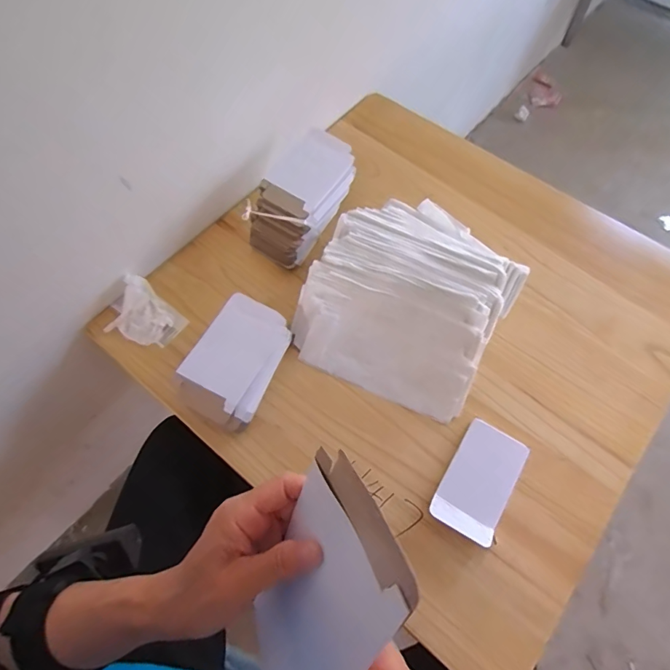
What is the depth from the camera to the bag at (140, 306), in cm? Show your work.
Edges: (113, 304), (180, 331)
Actual size across the view ≈ 12.0 cm
Size in pixels = √((180 − 113)² + (331 − 304)²) = 72 px
Focal length ≈ 440 px
Depth = focal length × actual size ÷ size in pixels = 440 × 12.0 ÷ 72 = 73.3 cm
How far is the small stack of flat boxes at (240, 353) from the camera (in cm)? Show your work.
Edges: (262, 304), (202, 415)
Actual size across the view ≈ 18.9 cm
Size in pixels = √((262 − 202)² + (415 − 304)²) = 126 px
Depth = focal length × actual size ÷ size in pixels = 440 × 18.9 ÷ 126 = 66.0 cm
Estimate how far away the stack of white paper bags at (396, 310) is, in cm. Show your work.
Edges: (439, 207), (351, 384)
Actual size across the view ≈ 31.5 cm
Size in pixels = √((439 − 351)² + (384 − 207)²) = 198 px
Depth = focal length × actual size ÷ size in pixels = 440 × 31.5 ÷ 198 = 70.0 cm
